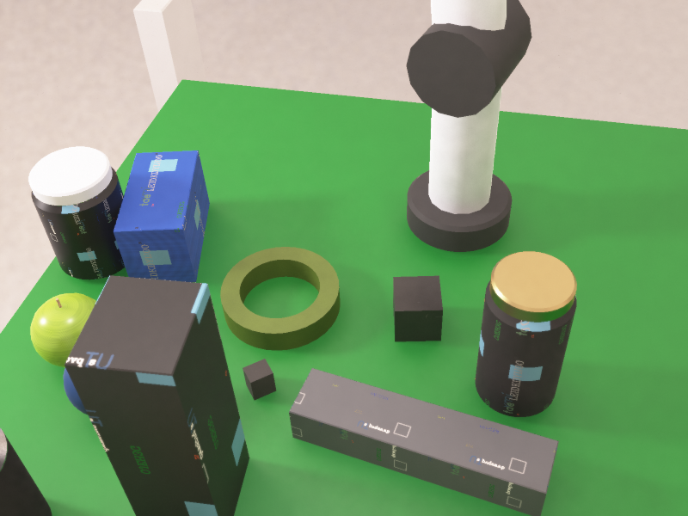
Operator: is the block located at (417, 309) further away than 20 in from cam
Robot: Yes
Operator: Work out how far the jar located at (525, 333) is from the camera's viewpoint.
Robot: 22.7 in
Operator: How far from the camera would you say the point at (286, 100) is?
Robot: 39.8 in
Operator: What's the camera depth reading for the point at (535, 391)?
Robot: 24.6 in
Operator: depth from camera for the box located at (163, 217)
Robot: 29.4 in
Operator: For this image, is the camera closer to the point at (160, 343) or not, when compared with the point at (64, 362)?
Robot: Yes
